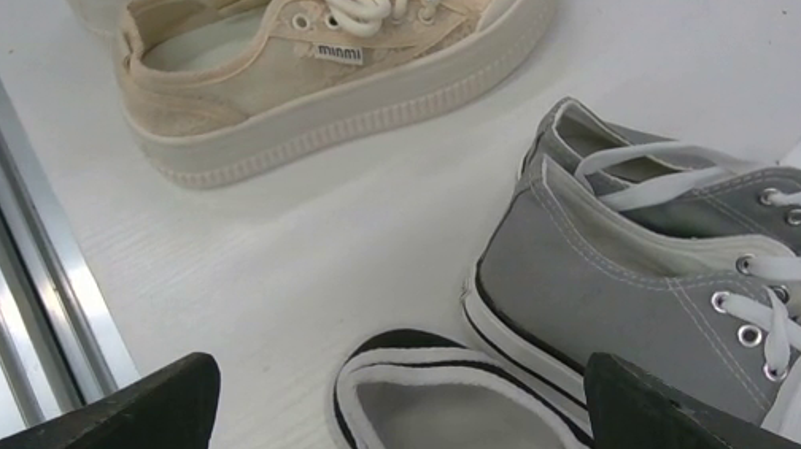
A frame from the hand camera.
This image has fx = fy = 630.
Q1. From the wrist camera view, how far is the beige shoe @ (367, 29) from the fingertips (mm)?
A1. About 196 mm

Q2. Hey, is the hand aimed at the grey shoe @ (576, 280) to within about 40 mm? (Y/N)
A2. N

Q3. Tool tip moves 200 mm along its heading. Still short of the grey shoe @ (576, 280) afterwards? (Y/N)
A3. N

